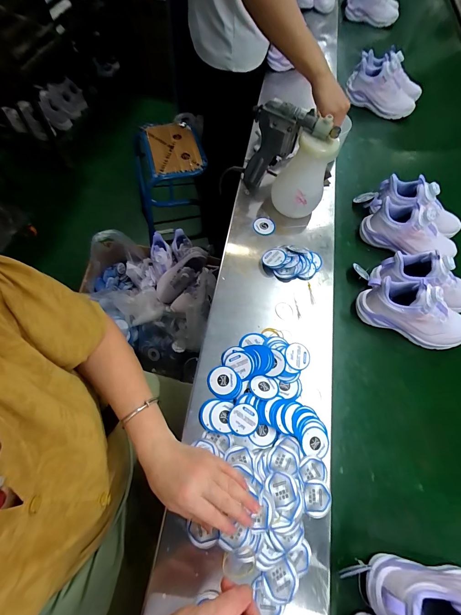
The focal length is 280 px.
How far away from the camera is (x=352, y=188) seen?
0.718m

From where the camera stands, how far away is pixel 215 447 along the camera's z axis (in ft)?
1.365

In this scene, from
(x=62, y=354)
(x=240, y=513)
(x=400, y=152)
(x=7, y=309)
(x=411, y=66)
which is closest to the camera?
(x=7, y=309)

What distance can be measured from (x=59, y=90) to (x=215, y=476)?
1.801 m

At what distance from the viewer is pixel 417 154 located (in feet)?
2.875

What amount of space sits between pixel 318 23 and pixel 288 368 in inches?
49.61

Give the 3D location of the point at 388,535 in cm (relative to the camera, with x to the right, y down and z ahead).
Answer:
(23.8, 34.4, 41.4)

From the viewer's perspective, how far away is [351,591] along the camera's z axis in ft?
1.293

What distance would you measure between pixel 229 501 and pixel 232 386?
15.9 cm

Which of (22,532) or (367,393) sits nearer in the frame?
(22,532)

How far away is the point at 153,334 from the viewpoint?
888 millimetres

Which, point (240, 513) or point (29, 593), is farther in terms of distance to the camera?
point (240, 513)

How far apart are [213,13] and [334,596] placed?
43.26 inches

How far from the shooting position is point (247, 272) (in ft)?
1.819

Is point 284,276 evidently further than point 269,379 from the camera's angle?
Yes

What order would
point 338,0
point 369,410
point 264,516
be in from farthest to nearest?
point 338,0, point 369,410, point 264,516

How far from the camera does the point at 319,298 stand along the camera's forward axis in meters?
0.560

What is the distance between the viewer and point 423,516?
432mm

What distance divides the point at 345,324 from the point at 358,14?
1191 millimetres

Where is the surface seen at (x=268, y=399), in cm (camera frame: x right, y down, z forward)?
(6.0, 14.6, 43.9)

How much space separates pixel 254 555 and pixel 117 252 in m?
0.907

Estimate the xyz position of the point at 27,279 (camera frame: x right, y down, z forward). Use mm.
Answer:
(-182, -25, 247)

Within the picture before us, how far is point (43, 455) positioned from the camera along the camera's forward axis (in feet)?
0.880
